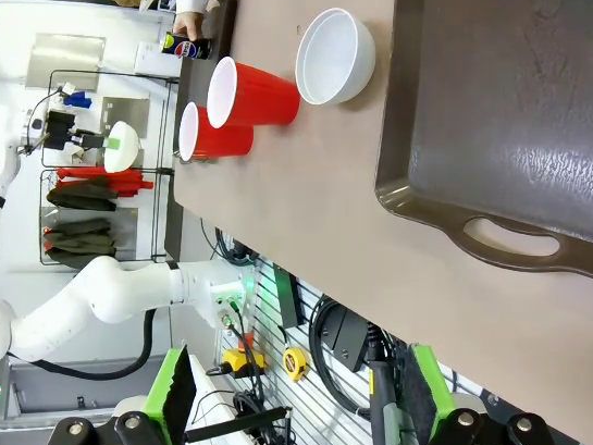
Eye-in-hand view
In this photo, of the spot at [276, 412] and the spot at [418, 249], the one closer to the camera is the spot at [418, 249].
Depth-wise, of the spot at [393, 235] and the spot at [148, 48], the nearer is the spot at [393, 235].
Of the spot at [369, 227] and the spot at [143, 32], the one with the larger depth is the spot at [143, 32].
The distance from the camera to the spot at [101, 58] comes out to three hundred fifty-six centimetres.
